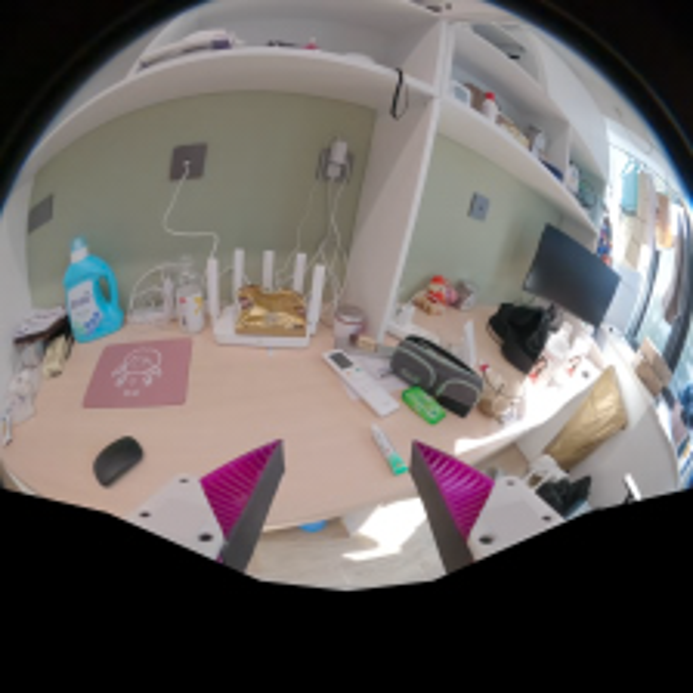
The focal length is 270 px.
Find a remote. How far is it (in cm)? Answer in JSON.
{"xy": [366, 385], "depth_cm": 52.3}
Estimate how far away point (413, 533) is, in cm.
98.3
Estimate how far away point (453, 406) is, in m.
0.508
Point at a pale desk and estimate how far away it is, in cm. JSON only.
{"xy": [264, 419], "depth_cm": 43.3}
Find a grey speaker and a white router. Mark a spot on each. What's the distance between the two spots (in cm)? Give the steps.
Grey speaker: pixel (443, 372), depth: about 49.3 cm
White router: pixel (264, 341), depth: about 57.5 cm
Offset in the image plane: about 37.0 cm
Depth offset = 57.5 - 49.3 = 8.2 cm
Total distance = sqrt(offset in the image plane^2 + depth offset^2) = sqrt(37.0^2 + 8.2^2) = 37.9 cm
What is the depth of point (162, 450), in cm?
32.7
